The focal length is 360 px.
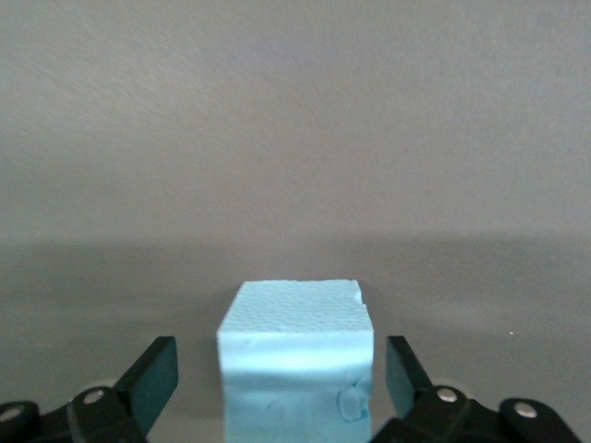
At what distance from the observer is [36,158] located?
17.3 cm

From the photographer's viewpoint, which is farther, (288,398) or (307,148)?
(307,148)

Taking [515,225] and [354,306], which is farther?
[515,225]

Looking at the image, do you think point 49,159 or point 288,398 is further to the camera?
point 49,159

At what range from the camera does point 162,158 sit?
0.174 m

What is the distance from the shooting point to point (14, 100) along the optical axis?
16.9 centimetres

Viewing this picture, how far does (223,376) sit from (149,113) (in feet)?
0.407

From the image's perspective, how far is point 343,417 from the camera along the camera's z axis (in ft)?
0.450

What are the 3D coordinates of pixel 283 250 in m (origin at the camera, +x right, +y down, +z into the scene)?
(-0.008, 0.014, 0.182)

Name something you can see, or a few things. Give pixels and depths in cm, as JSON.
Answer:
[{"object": "blue block", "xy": [295, 365], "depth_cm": 13.4}]

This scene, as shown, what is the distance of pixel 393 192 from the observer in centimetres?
17.7

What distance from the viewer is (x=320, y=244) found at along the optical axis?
7.13 inches

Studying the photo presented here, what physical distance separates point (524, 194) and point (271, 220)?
0.417 feet

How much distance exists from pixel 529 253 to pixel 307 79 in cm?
14.2

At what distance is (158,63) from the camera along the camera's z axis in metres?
0.167

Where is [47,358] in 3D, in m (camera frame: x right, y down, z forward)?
(-0.135, 0.073, 0.191)

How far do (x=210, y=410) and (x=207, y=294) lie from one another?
0.067 m

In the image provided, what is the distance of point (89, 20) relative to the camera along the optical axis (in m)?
0.163
